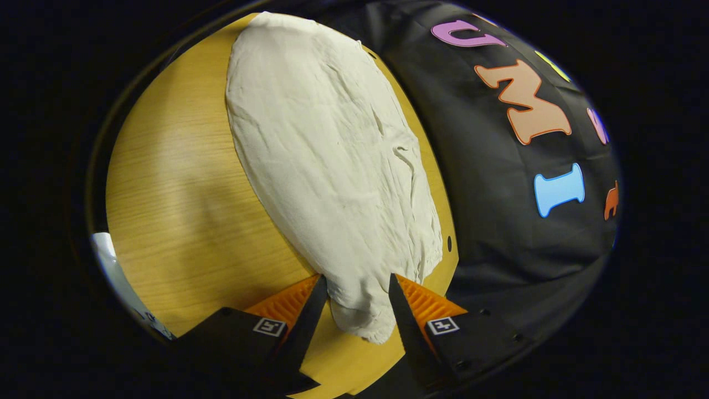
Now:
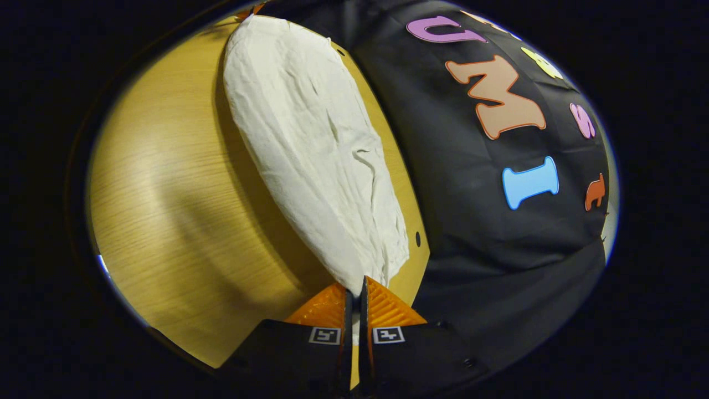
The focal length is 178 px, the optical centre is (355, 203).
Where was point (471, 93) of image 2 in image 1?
[501, 97]
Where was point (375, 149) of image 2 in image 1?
[413, 149]
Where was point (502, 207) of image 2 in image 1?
[533, 214]
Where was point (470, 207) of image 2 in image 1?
[502, 213]
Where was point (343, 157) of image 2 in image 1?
[386, 149]
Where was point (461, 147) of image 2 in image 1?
[494, 152]
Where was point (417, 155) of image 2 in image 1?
[451, 159]
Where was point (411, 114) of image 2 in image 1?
[445, 118]
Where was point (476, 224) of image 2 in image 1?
[506, 231]
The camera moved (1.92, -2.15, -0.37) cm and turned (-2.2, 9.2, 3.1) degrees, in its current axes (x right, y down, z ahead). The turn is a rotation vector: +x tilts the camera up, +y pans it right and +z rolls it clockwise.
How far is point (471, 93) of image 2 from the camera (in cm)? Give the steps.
Match in image 1: (501, 97)
Lens distortion: too large to triangulate
Depth ≈ 42.9 cm
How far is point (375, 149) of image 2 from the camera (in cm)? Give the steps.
Match in image 1: (413, 149)
Lens distortion: too large to triangulate
Depth ≈ 39.7 cm
